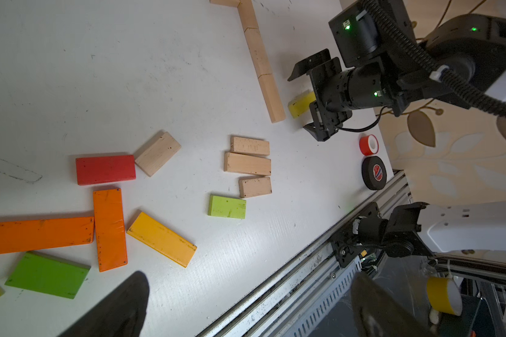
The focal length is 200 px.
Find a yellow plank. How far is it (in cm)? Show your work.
Position in the image: (146, 229)
Endpoints: (134, 222), (192, 257)
Size in the image = √((192 - 134)² + (257 - 222)²) = 68 px
Real size ≈ 8.8 cm
Depth = focal length × real size / size in the image = 200 × 8.8 / 68 = 25.9 cm
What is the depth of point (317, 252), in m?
0.423
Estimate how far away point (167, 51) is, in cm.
32.4
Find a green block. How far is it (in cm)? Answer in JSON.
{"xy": [44, 273], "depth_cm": 21.1}
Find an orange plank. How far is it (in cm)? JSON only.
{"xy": [13, 237], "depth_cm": 20.4}
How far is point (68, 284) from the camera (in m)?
0.219
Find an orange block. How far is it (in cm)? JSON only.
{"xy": [109, 223], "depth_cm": 24.4}
